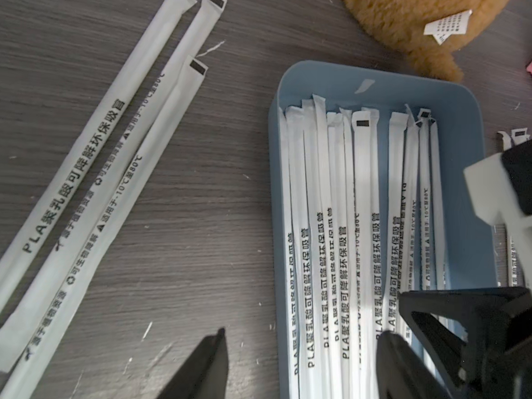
Fingertips to the storage box at (394, 85): how far? Answer: 20.0 centimeters
